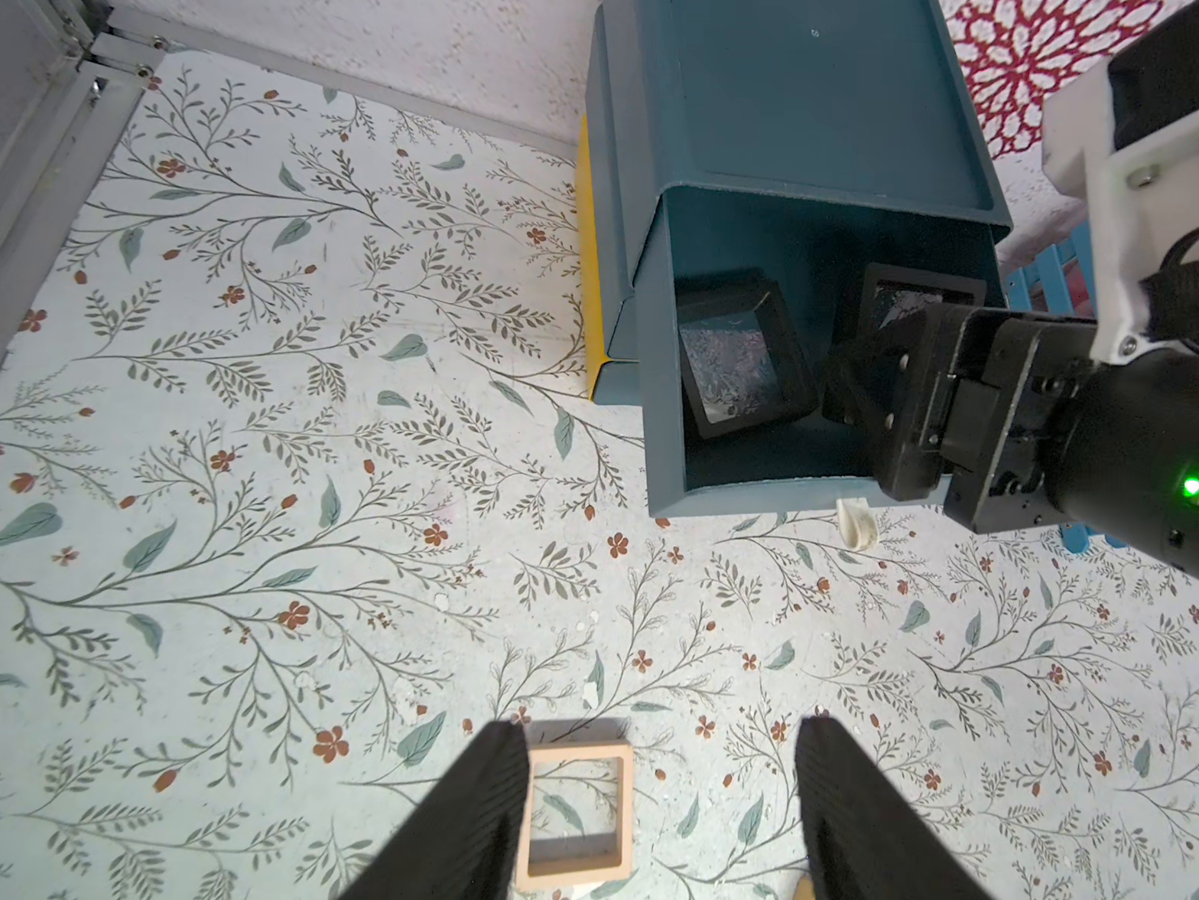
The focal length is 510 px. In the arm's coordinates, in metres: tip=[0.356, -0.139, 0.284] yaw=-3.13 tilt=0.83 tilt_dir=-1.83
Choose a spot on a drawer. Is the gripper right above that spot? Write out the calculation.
Drawer: pixel (802, 102)
Where the gripper would land: (561, 669)
Gap right in the picture ~ 0.082 m
Gap up in the picture ~ 0.247 m
Picture right, in the arm's axes = (cos(yaw), sin(yaw)) = (cos(-3.13), sin(-3.13)) = (-1.000, -0.012)
Picture up, in the arm's axes = (-sin(yaw), cos(yaw)) = (0.012, -1.000)
Move = gap right * picture right + gap up * picture up = 0.082 * (-1.000, -0.012) + 0.247 * (0.012, -1.000) = (-0.079, -0.248) m
Goal = tip + move = (0.356, -0.139) + (-0.079, -0.248) = (0.277, -0.387) m
Length of the move = sqrt((-0.079)**2 + (-0.248)**2) = 0.260 m
Lined up (within 0.02 m)? 0.260 >= 0.02, so no
